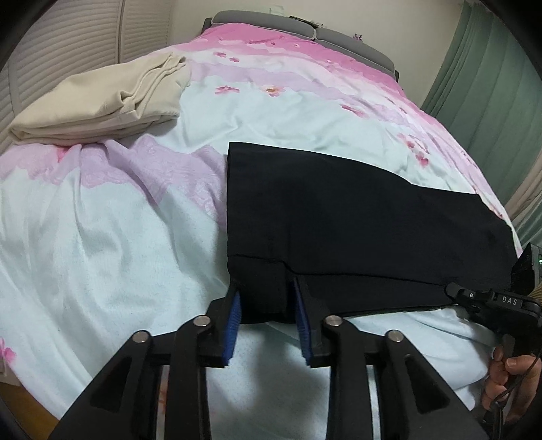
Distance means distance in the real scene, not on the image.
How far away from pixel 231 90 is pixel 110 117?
0.730 feet

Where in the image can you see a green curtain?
[488,85]

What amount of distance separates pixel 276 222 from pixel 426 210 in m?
0.252

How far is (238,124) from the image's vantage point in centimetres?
25.2

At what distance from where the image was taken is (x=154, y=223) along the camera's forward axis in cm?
14.7

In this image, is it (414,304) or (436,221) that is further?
(436,221)

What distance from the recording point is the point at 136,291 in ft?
0.375

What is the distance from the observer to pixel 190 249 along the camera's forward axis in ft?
0.464

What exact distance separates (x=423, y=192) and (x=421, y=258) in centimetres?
15.9

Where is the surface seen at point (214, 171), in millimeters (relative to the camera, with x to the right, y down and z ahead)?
(-52, -57, 192)

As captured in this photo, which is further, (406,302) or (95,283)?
(406,302)

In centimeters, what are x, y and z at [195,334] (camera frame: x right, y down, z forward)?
(-2.8, 4.0, 6.9)

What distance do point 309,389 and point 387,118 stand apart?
22.45 inches

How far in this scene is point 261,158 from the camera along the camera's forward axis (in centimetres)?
20.4

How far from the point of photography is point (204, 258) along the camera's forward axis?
138 mm

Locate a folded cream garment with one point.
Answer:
(102,102)

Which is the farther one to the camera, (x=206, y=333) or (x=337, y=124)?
(x=337, y=124)

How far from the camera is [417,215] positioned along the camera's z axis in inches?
9.04

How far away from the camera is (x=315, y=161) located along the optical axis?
22.8 centimetres

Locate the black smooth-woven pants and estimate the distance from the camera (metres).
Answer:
(356, 217), 0.190 metres
